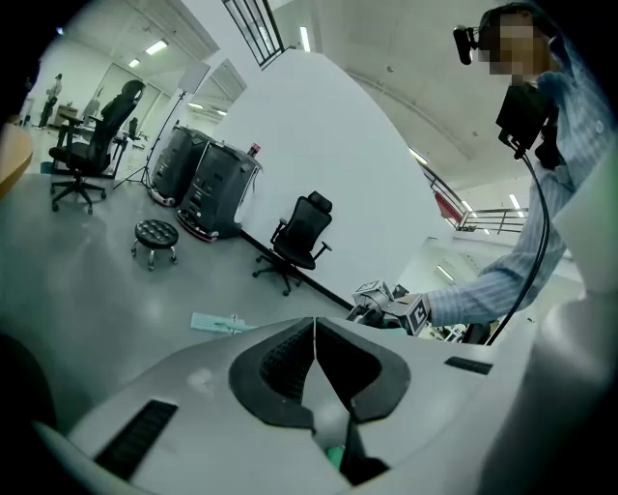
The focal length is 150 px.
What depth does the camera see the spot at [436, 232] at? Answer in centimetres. That's 343.2cm.
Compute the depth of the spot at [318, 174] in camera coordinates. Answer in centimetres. 186.3cm.
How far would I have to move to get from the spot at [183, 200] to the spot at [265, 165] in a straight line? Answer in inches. Around 46.4in, point to point.
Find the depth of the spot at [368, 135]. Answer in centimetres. The spot at [368, 135] sits about 170.5cm away.
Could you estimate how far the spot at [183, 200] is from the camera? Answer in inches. I'd say 54.3in.
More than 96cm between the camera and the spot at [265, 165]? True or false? true
